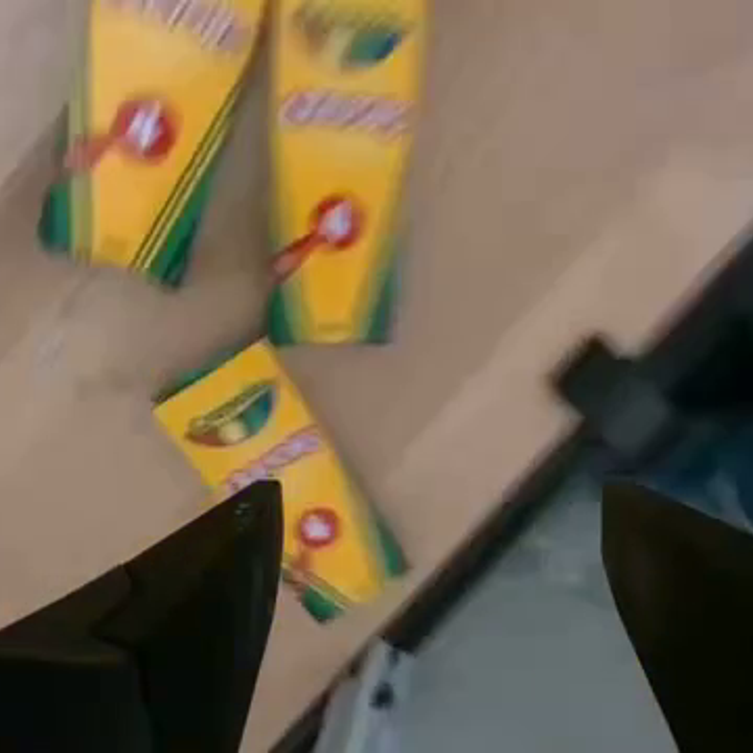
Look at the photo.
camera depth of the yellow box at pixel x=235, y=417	18.6 cm
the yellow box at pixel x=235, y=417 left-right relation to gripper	left
